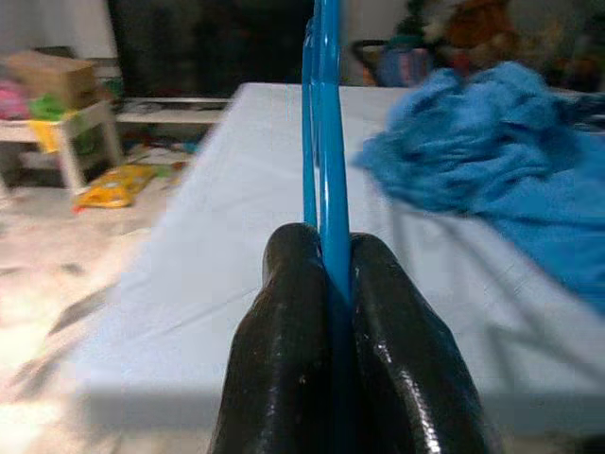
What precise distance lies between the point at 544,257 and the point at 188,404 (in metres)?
0.24

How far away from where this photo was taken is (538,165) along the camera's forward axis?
294 millimetres

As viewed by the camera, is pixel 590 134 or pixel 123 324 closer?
pixel 123 324

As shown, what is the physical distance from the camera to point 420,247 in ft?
0.95

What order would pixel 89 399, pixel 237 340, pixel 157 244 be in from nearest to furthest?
pixel 237 340
pixel 89 399
pixel 157 244

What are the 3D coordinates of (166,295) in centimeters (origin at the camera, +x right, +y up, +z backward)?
(-8.6, -4.3, -24.0)

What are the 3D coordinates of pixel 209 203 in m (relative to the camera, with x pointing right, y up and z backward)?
(-0.086, 0.022, -0.347)

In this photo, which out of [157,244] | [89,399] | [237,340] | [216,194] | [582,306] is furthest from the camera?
[216,194]

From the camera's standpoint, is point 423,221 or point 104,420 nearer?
point 104,420

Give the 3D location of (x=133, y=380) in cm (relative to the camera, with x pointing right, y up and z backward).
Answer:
(-8.3, -7.5, -18.6)

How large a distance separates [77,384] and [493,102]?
35.5cm

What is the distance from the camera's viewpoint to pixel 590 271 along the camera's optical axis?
0.756 ft

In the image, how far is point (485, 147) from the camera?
31.6 cm

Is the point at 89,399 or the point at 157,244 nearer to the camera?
the point at 89,399

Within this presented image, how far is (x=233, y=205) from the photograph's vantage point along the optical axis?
1.139ft

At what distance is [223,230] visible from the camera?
0.31 meters

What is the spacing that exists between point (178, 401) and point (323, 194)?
0.15m

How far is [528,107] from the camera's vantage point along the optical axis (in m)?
0.32

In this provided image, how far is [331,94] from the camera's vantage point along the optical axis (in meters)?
0.12

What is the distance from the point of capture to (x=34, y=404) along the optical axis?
95.5 cm

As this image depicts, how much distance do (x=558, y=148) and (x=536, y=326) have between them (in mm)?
183

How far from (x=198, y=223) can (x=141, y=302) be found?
0.316 feet

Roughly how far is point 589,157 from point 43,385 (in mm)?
1245
